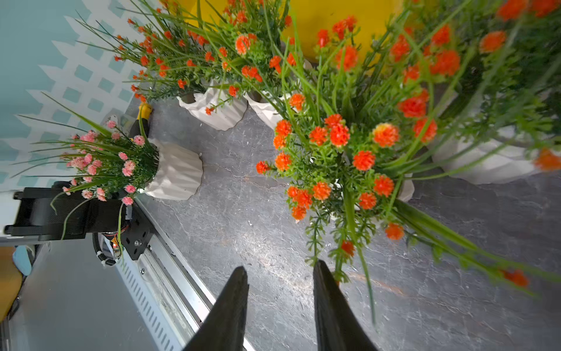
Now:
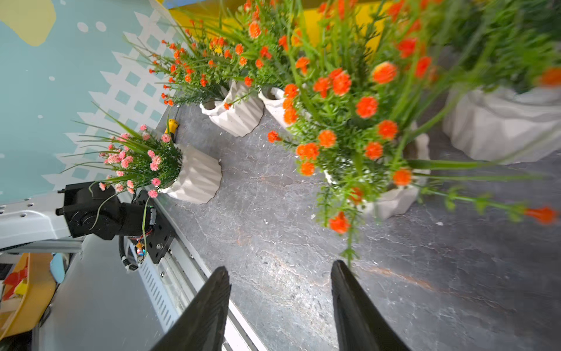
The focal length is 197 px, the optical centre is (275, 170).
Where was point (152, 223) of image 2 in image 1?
[128, 218]
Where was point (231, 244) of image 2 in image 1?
[214, 244]
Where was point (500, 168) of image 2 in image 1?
[472, 187]
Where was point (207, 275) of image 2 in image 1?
[190, 274]
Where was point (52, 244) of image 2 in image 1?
[12, 238]
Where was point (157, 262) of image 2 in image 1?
[136, 259]
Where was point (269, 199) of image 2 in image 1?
[254, 200]
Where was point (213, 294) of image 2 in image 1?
on the gripper
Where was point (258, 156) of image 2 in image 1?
[242, 154]
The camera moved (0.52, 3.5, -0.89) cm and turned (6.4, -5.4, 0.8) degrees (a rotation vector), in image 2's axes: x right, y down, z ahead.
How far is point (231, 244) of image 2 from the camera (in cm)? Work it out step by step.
In image 1: (214, 244)
Lens distortion: small
Without the rotation = (214, 244) rotated by (-6.4, 5.4, -0.8) degrees = (233, 269)
Parallax in y = 269 - 244 = 25 px
Pixels from centre = 269 - 170 = 99 px
Depth = (focal length · move down - pixels from centre · move ahead) / parallax = (197 · 3.5 - 99 · (-0.89)) / 25 = (689.5 - (-88.11)) / 25 = 777.61 / 25 = 31.1 cm
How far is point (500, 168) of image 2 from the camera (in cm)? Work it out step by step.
In image 1: (472, 187)
Lens distortion: small
Without the rotation = (472, 187) rotated by (-6.4, 5.4, -0.8) degrees = (517, 209)
Parallax in y = 209 - 168 = 41 px
Pixels from centre = 209 - 170 = 39 px
Depth = (focal length · move down - pixels from centre · move ahead) / parallax = (197 · 3.5 - 39 · (-0.89)) / 41 = (689.5 - (-34.71)) / 41 = 724.21 / 41 = 17.7 cm
